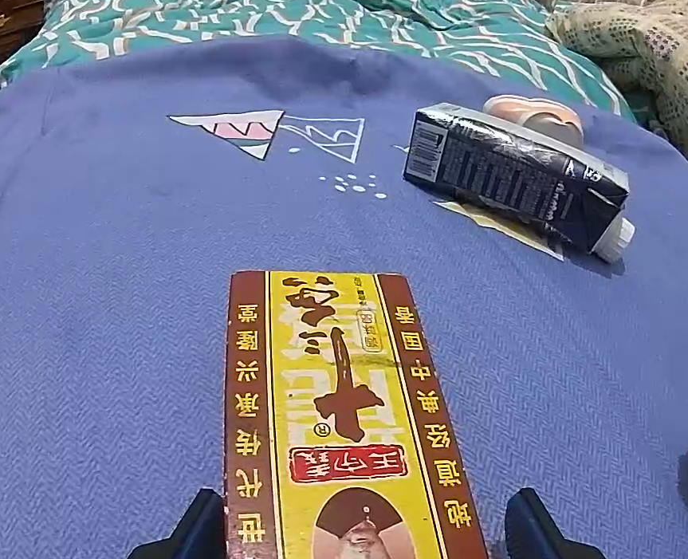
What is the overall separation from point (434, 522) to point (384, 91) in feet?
1.290

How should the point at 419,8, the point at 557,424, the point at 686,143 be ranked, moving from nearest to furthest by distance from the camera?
the point at 557,424
the point at 686,143
the point at 419,8

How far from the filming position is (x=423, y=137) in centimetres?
26.5

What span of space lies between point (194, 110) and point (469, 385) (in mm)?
299

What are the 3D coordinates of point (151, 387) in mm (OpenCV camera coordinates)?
(-63, 33, 146)

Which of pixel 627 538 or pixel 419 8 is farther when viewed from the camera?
pixel 419 8

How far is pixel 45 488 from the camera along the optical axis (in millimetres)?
112

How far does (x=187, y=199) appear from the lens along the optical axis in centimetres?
24.0

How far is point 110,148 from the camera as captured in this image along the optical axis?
11.12 inches

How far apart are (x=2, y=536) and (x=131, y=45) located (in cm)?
48.0

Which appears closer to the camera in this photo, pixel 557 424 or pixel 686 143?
pixel 557 424

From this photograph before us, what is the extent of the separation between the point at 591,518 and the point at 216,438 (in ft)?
0.399

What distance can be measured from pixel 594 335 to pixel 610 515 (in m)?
0.093

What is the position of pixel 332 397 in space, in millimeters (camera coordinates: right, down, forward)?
(-3, 30, 123)

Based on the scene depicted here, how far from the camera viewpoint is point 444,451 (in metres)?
0.114

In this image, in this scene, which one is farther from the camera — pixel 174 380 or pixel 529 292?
pixel 529 292

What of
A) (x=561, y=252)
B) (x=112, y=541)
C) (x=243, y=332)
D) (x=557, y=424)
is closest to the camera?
(x=112, y=541)

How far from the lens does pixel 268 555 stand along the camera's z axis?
8.9cm

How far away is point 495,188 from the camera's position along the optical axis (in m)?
0.256

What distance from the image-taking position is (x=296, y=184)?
26.6cm

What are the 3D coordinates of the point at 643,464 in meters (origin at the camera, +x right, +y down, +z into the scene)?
(0.112, 0.064, 0.147)

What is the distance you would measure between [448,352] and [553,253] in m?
0.114

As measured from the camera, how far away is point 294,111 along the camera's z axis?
37.0 centimetres
